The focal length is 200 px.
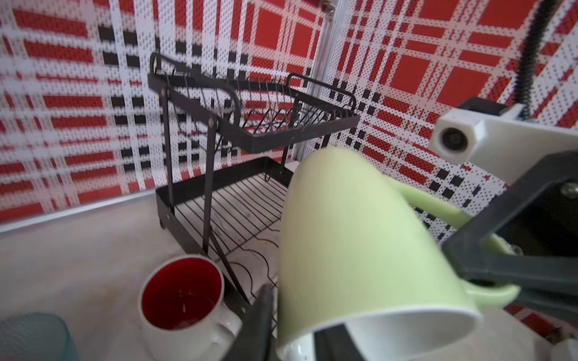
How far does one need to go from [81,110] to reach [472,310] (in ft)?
1.715

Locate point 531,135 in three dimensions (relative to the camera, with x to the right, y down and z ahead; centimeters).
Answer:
(15.5, -2.7, 12.8)

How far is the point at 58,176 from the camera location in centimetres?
37.4

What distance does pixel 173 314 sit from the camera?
0.266m

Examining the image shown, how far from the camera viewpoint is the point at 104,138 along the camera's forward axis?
1.289 ft

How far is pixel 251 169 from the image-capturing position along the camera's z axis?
1.812ft

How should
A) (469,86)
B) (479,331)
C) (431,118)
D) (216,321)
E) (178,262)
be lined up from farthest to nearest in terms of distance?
(431,118), (469,86), (479,331), (178,262), (216,321)

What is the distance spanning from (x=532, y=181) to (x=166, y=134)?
0.330m

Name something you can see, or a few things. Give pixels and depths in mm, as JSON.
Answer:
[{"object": "white red-lined mug", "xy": [182, 294], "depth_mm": 279}]

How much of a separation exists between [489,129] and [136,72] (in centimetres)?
50.2

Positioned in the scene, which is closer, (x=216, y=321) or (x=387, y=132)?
(x=216, y=321)

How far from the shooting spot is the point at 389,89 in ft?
1.753

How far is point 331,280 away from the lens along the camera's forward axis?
70 mm

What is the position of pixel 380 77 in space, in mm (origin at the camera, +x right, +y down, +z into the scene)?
(246, -257, 543)

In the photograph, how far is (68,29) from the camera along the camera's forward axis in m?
0.295

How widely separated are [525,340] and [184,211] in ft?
2.233

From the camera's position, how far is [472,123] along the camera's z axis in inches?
5.80

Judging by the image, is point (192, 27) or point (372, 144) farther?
point (372, 144)
